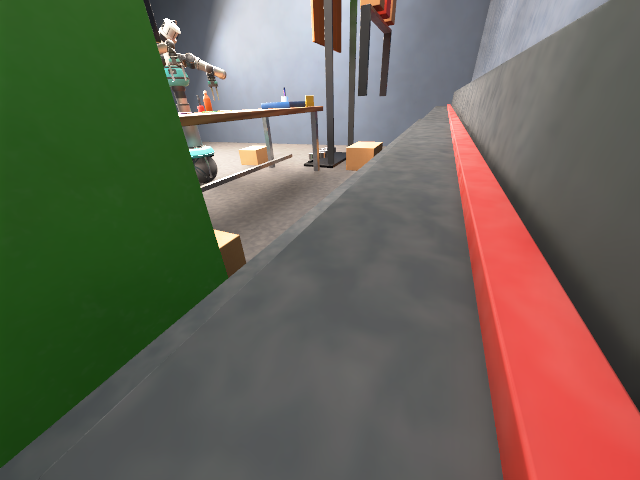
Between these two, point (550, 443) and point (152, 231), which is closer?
point (550, 443)

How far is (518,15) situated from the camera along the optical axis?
1.42 meters

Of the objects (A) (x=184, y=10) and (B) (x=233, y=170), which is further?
(A) (x=184, y=10)

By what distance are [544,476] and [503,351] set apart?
0.04 metres

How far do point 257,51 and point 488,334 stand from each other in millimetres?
6047

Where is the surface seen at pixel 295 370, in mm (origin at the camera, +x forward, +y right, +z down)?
(121, -13, 68)

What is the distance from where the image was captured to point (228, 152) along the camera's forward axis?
4647mm

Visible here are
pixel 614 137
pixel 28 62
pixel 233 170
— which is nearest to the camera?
pixel 614 137

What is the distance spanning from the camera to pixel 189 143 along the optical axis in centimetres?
252.2

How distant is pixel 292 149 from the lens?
4.63 metres

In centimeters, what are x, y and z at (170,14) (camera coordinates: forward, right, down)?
(502.9, -321.2, -484.5)

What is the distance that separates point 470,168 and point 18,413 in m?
0.87

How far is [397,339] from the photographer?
135mm

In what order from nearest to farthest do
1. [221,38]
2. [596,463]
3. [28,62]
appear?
[596,463]
[28,62]
[221,38]

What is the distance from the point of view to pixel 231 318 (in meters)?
0.15

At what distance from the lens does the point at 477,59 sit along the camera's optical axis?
10.831 ft

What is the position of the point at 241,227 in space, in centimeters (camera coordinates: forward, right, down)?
(173.1, -58.1, -9.2)

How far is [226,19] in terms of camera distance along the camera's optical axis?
4.60 meters

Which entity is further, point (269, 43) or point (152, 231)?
point (269, 43)

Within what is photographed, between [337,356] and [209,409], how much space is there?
0.213ft

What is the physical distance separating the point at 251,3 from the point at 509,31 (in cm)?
472.4

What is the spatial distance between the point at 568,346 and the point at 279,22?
19.083 ft

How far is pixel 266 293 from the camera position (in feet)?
0.56
